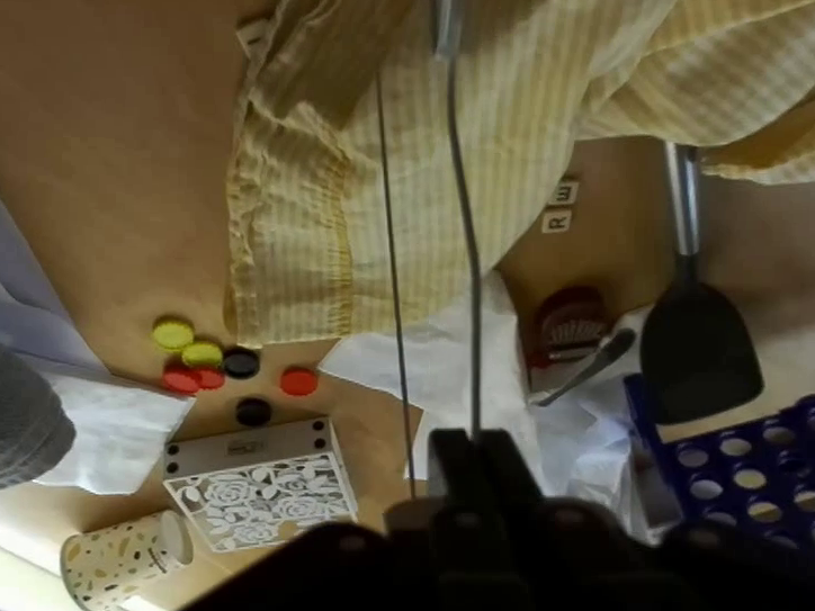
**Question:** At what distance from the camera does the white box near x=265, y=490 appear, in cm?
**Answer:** 74.4 centimetres

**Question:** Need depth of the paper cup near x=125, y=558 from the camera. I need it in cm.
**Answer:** 78.6 centimetres

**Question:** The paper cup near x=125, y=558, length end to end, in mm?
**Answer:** 126 millimetres

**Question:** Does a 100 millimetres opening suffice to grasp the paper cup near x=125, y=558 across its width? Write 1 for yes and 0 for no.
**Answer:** 1

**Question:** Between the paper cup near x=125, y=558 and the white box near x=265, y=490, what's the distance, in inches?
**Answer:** 6.3 inches

